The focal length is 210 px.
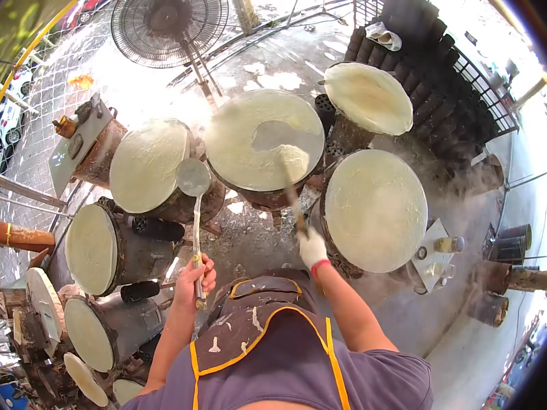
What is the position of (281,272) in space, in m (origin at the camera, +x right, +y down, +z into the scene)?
(0.034, 0.250, 0.752)

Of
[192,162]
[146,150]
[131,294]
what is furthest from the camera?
[131,294]

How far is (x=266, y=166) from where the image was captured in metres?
0.63

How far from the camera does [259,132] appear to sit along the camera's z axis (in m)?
0.66

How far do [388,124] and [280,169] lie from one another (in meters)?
0.45

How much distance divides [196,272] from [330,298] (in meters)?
0.32

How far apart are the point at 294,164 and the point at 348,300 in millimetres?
401

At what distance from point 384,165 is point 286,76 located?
1.59 meters

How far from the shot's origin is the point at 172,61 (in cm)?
199.6

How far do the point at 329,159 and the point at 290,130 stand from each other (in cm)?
38.6

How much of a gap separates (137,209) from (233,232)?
84.3cm

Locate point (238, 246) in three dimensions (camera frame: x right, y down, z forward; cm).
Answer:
(-24.5, 29.5, 144.9)

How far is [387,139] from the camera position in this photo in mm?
1521

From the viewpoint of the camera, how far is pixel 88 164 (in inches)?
25.84

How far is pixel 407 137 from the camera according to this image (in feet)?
5.13

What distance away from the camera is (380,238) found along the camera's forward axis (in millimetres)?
588

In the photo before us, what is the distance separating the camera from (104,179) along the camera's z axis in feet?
2.62

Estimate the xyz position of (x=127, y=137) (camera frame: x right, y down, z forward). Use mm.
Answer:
(-611, -294, 702)

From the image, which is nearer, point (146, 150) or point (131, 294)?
point (146, 150)

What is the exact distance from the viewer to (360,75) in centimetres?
68.6

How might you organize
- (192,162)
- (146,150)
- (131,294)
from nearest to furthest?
(192,162) < (146,150) < (131,294)

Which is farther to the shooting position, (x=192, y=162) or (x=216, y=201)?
(x=216, y=201)
